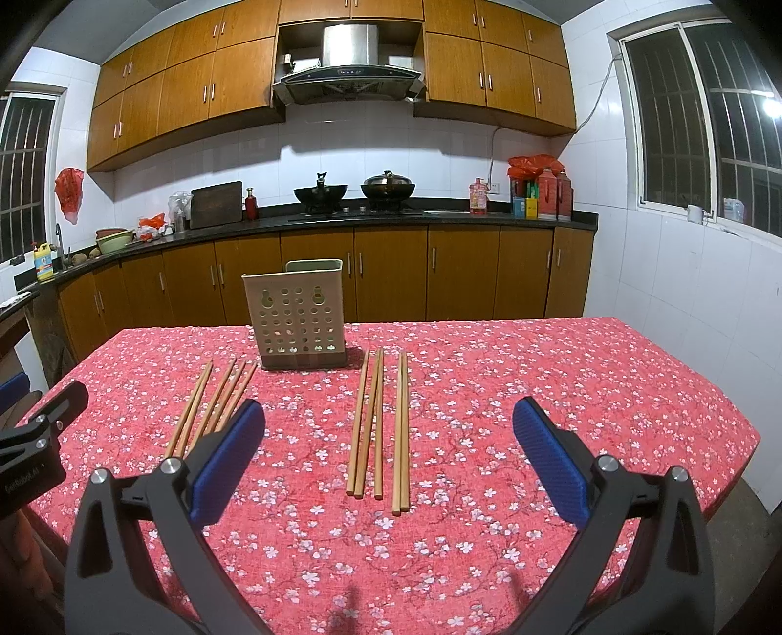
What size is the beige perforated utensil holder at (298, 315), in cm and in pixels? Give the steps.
Actual span ≈ 15.8 cm
Edges: (292, 261), (299, 370)
Apparent span = √((299 - 292)² + (370 - 261)²) = 109 px
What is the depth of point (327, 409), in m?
0.334
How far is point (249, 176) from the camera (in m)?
1.745
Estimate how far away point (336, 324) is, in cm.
39.9
